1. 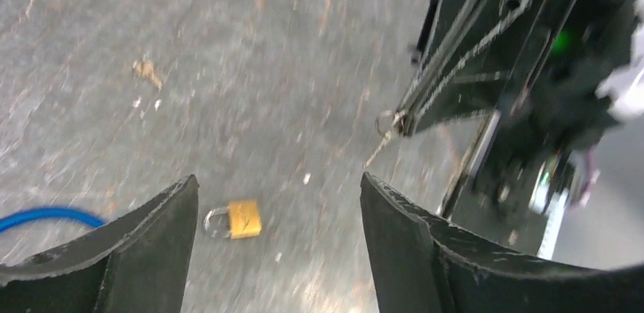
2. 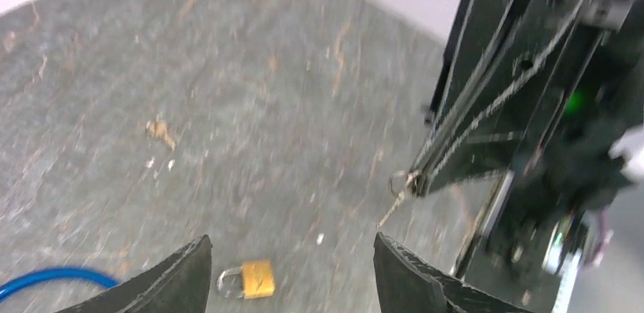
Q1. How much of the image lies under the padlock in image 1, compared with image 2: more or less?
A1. More

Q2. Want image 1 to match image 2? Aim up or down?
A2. Up

